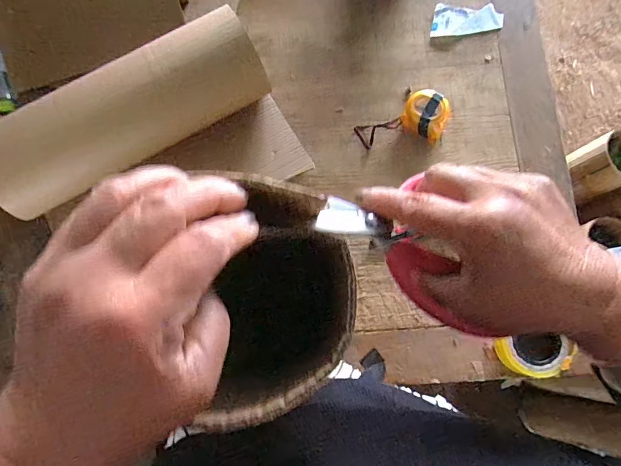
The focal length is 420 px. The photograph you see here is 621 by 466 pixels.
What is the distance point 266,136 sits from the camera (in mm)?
748

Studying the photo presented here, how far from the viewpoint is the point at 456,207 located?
23.5cm

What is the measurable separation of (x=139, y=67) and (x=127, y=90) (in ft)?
0.129

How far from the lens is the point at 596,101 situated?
4.643 feet

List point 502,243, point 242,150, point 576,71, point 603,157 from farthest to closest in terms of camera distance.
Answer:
point 576,71, point 603,157, point 242,150, point 502,243

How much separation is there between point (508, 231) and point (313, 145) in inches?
22.30

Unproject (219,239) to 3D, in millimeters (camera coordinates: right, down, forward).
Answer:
(-40, 3, 185)

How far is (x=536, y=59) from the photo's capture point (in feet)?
2.494

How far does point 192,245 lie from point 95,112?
58.7 cm

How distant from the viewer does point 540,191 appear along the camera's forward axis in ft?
0.800

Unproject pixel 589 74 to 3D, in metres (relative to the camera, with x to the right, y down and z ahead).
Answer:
(0.980, -0.556, 1.428)

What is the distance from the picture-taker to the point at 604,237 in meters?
0.956

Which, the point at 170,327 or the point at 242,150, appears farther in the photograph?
the point at 242,150

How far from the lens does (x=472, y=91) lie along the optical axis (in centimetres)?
75.1

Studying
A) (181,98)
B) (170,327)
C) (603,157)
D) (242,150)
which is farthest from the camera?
(603,157)

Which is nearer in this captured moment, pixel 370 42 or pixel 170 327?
pixel 170 327

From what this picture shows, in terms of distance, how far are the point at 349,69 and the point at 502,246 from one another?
64.1cm

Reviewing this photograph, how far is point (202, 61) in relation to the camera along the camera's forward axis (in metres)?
0.653

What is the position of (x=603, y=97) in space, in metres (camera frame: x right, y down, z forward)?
(1.020, -0.472, 1.413)

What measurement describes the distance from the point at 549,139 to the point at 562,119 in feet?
2.779

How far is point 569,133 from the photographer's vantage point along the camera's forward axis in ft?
4.570

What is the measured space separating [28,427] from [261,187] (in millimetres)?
143
